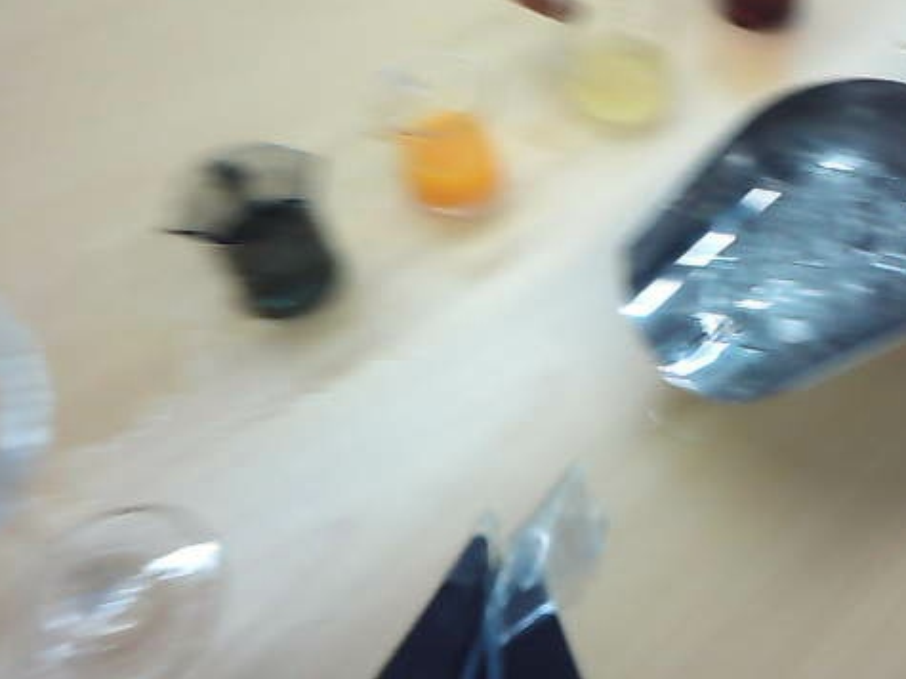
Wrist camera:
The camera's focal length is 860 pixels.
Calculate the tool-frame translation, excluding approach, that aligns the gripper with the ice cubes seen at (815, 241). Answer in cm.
right 9.9 cm / down 9.1 cm
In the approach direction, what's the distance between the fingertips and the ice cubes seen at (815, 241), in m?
0.232 m
